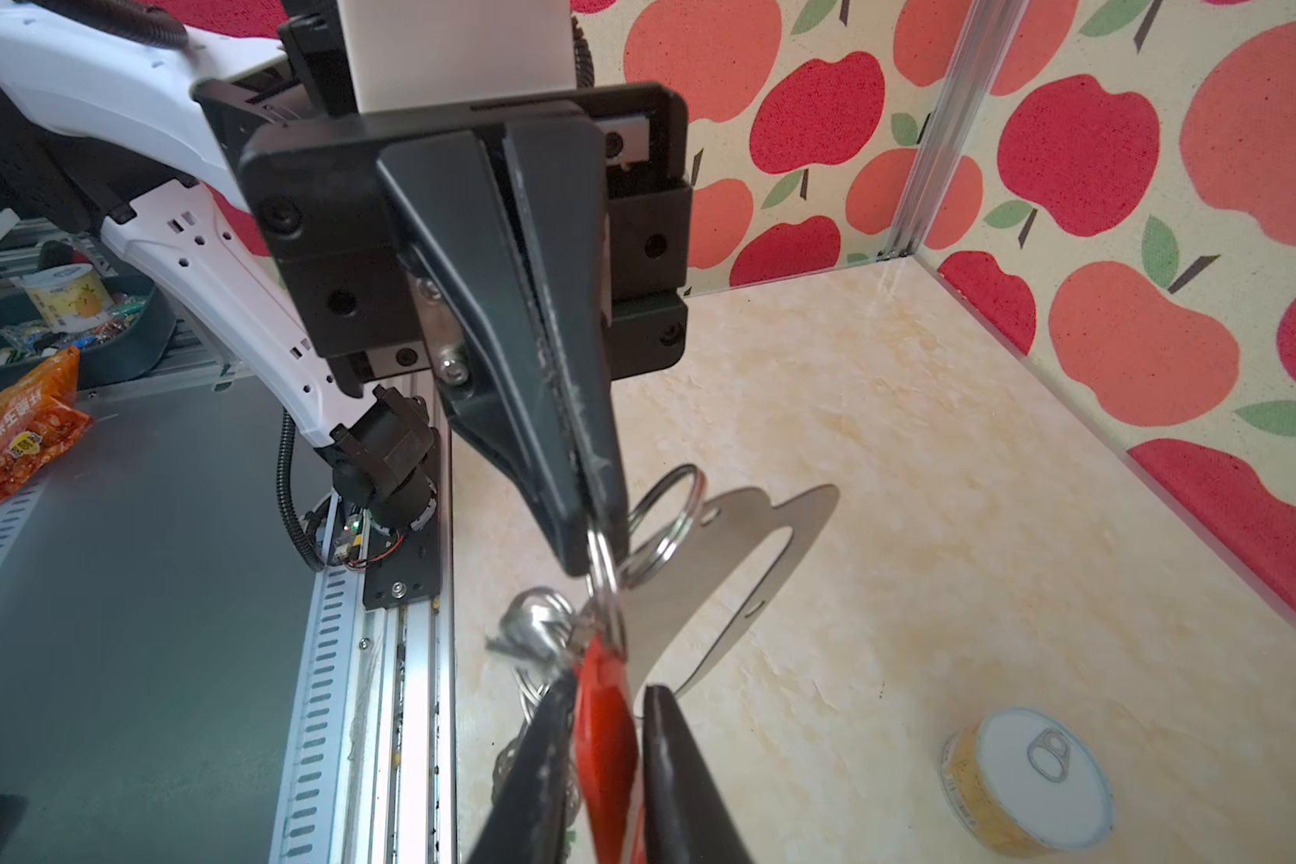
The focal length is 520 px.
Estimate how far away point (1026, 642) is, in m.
0.442
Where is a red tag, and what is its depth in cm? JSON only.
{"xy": [605, 772], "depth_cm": 8.3}
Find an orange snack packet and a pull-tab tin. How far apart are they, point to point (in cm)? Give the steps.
Orange snack packet: at (33, 422), depth ≈ 58.9 cm
Pull-tab tin: at (1026, 780), depth ≈ 33.2 cm
Offset in the image plane ≈ 94.1 cm
Depth offset = 58.9 - 33.2 = 25.7 cm
Total distance = √(offset in the image plane² + depth offset²) = √(94.1² + 25.7²) = 97.5 cm
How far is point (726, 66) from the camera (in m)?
0.620
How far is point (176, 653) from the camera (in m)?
0.474
